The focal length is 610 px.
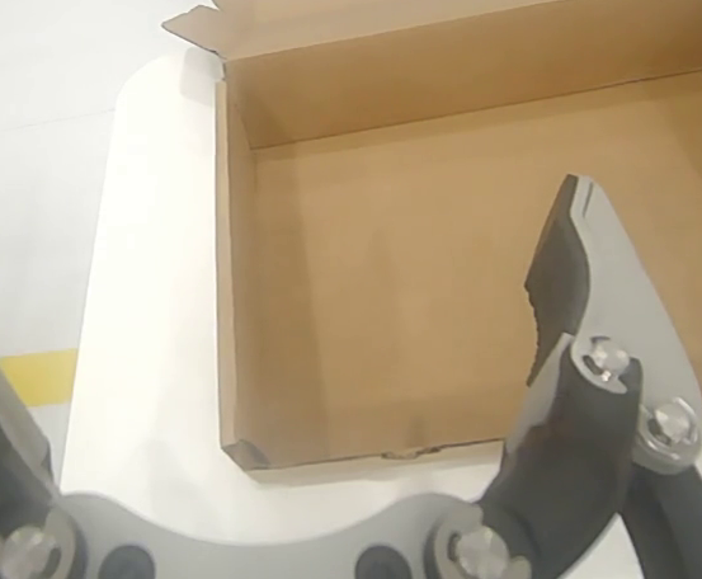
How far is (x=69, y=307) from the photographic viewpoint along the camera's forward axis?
4.215 ft

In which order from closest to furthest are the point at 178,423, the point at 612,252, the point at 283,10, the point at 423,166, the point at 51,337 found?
1. the point at 612,252
2. the point at 178,423
3. the point at 423,166
4. the point at 283,10
5. the point at 51,337

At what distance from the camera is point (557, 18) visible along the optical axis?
0.360 m

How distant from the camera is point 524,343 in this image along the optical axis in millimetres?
331

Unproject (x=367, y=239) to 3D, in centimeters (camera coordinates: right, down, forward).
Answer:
(1.0, -3.0, 36.7)

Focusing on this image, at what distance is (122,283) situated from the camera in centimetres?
36.9

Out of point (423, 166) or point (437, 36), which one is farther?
point (423, 166)

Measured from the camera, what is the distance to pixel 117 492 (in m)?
0.316

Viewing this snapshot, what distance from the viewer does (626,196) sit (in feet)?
1.192

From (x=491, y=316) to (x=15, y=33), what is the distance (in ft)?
6.512

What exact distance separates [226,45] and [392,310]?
204 mm

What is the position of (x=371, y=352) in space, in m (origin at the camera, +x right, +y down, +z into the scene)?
(0.010, 0.032, 0.336)

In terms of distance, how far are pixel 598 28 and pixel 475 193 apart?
12.7 centimetres

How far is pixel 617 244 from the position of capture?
108mm

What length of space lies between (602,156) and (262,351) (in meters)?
0.231

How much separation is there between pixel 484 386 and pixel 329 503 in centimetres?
9.3

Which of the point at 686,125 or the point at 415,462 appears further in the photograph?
the point at 686,125

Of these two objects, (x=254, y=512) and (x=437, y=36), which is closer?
(x=254, y=512)

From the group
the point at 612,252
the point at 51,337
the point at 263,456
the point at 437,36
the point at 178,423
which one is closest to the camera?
the point at 612,252

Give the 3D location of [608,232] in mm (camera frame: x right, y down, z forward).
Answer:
(43, -10, 109)

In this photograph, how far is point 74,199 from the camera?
1408 mm

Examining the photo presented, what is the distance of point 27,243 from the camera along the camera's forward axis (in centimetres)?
137.0

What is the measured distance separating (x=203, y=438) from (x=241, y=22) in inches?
13.19
